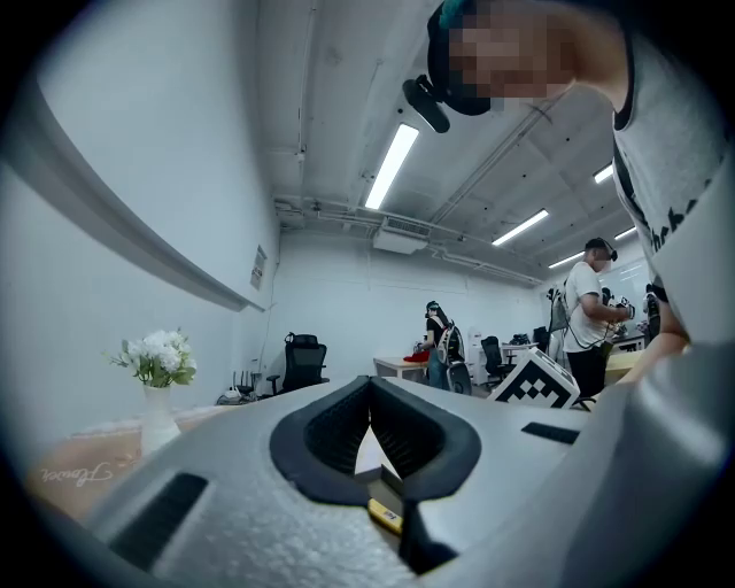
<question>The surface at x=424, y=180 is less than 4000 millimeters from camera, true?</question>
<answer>Yes.</answer>
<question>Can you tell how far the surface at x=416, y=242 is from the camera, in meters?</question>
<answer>3.207 meters.</answer>
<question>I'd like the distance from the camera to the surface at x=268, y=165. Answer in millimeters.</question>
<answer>1799 millimeters.</answer>
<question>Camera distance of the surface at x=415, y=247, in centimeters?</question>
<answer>337.8 centimeters.</answer>
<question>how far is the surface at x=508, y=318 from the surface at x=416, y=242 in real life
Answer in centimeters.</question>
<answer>388.5 centimeters.</answer>
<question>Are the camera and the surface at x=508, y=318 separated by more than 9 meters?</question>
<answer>No.</answer>
